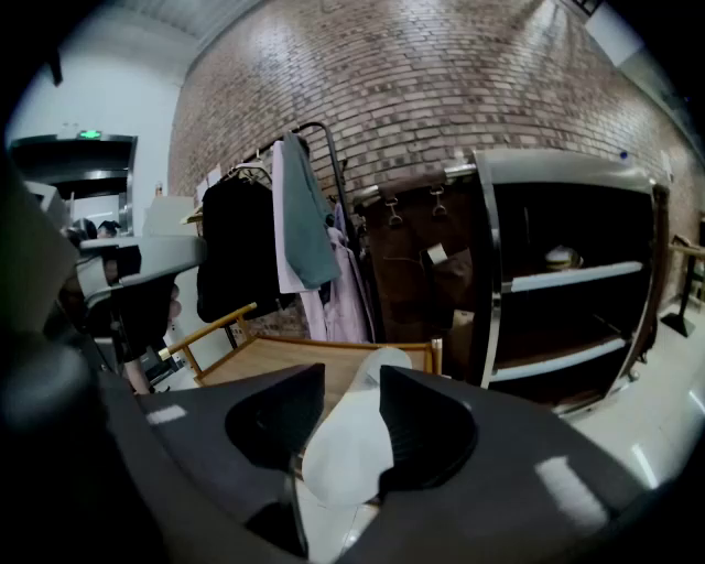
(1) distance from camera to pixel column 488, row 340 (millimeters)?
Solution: approx. 335 mm
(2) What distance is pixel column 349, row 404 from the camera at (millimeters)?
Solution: approx. 230 mm
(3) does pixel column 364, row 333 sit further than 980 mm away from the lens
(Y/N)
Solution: N
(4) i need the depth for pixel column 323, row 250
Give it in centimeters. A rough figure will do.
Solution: approx. 43 cm
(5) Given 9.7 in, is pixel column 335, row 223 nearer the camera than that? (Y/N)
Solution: N
